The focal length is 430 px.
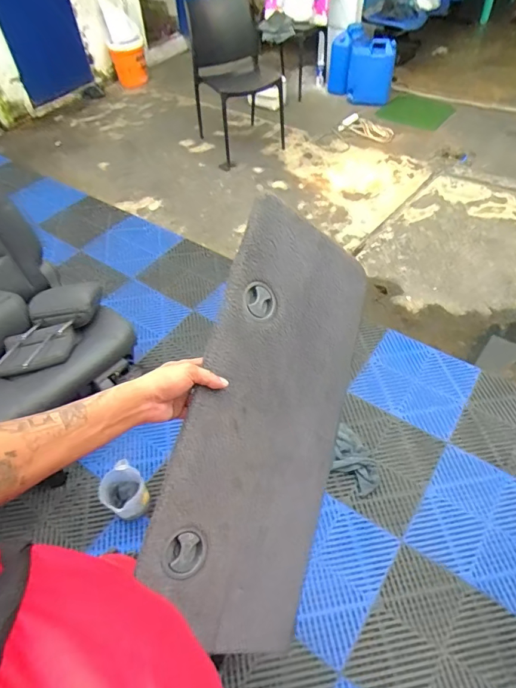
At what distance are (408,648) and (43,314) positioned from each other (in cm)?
153.0

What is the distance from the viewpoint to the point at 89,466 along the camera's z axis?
4.791 ft

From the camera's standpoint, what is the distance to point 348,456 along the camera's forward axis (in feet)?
4.71

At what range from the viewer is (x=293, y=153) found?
8.466ft

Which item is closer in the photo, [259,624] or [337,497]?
[259,624]

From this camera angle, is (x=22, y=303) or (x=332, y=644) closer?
(x=332, y=644)

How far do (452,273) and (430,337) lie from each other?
421 millimetres

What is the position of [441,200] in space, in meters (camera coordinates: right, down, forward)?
(0.992, -0.775, 2.315)

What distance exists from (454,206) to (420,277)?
559mm

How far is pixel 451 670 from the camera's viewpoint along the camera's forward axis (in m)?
1.10

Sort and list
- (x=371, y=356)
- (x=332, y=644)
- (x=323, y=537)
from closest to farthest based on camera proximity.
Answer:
(x=332, y=644) → (x=323, y=537) → (x=371, y=356)

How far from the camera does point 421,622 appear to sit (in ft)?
3.83

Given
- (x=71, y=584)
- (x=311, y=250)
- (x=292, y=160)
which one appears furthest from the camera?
(x=292, y=160)

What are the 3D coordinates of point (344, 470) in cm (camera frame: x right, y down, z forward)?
(28.7, 42.0, 141.9)

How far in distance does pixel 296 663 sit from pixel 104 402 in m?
1.04

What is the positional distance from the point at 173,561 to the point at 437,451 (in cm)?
118.3

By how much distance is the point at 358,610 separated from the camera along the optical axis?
1200 millimetres

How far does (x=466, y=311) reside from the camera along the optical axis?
6.129ft

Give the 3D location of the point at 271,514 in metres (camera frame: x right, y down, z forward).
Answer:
(0.019, 0.236, 0.590)

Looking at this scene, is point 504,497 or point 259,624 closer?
point 259,624

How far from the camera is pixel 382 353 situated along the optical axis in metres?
1.74

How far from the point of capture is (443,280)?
1.99 metres

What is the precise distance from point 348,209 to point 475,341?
97.9cm
